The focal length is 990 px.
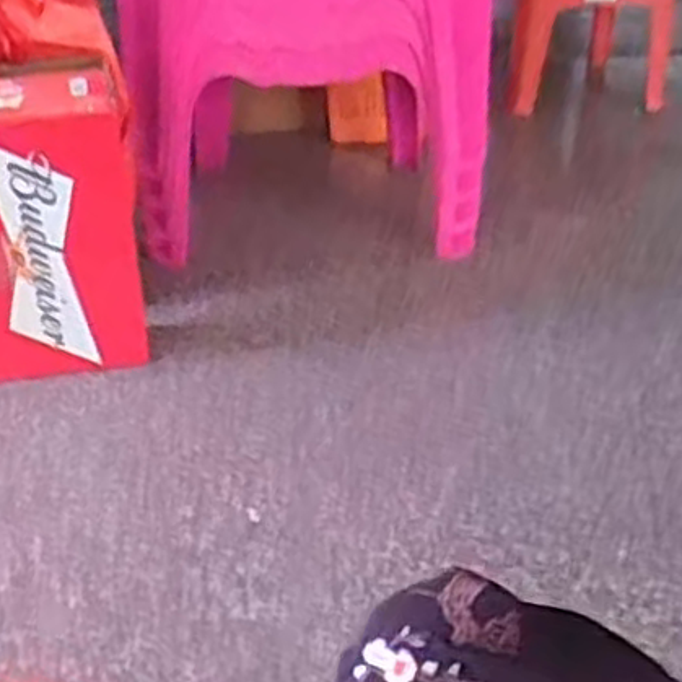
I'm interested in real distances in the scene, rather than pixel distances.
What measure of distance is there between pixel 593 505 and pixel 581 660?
84.7cm

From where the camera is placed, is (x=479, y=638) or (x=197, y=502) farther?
(x=197, y=502)

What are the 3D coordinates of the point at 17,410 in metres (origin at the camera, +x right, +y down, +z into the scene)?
(-0.468, 0.101, 1.414)

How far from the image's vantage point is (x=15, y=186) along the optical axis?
4.264ft

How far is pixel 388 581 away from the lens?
1.154 m

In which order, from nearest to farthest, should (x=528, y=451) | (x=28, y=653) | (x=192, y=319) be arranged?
(x=28, y=653)
(x=528, y=451)
(x=192, y=319)

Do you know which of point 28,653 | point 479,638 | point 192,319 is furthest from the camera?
point 192,319

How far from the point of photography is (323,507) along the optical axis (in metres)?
1.248

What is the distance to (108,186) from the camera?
136.0 centimetres

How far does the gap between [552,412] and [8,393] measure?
78.8 centimetres

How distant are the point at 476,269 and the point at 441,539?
80.8cm

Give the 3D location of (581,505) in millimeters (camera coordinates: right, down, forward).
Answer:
(300, 205, 1282)

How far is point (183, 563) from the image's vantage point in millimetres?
1160

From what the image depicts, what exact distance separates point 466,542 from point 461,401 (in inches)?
10.57

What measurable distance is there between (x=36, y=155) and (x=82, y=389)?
36.2 cm

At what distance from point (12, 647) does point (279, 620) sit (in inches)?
11.26

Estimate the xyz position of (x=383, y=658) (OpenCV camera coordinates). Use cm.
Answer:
(1.9, 14.4, 46.2)

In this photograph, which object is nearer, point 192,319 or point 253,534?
point 253,534

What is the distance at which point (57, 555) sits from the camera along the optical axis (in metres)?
1.166

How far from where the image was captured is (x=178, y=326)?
1633mm

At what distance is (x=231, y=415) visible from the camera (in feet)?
4.567

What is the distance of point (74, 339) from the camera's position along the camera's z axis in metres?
1.462

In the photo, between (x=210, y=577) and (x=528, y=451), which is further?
(x=528, y=451)
